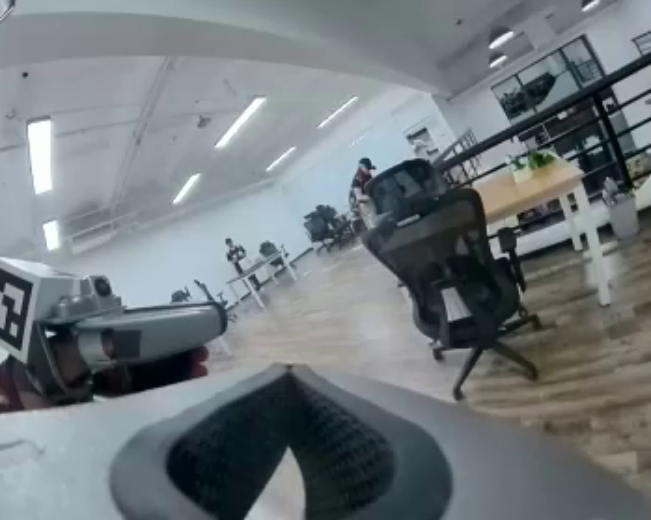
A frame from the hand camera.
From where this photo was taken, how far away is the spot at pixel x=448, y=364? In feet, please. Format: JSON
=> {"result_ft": 6.8}
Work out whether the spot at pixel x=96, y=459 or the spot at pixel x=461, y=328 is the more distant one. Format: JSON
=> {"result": "spot at pixel x=461, y=328"}
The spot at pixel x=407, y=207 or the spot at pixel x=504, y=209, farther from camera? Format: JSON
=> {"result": "spot at pixel x=504, y=209"}
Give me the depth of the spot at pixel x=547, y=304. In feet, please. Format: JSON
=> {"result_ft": 6.4}
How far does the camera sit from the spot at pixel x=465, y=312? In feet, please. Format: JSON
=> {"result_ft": 4.7}
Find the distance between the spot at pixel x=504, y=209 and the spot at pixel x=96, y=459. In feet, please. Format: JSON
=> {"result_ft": 6.1}
